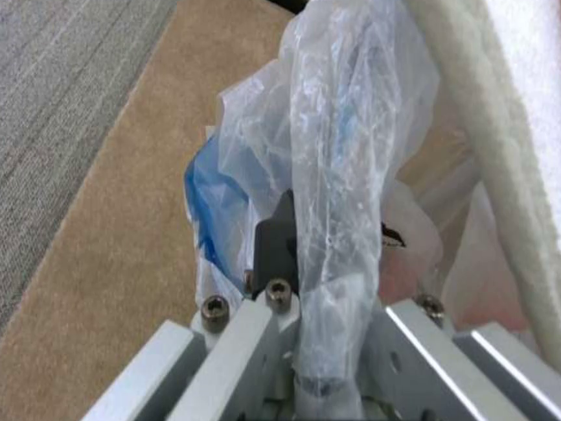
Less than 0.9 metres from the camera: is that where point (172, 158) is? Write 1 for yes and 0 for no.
1
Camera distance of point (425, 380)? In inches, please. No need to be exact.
3 inches or so.
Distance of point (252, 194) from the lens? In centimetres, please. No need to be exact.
Maybe 16 centimetres.
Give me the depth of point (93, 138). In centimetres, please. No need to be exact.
It's roughly 56 centimetres from the lens.
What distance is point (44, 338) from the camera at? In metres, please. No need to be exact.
About 0.40 metres from the camera.
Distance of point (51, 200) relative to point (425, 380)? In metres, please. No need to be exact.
Roughly 0.57 metres.
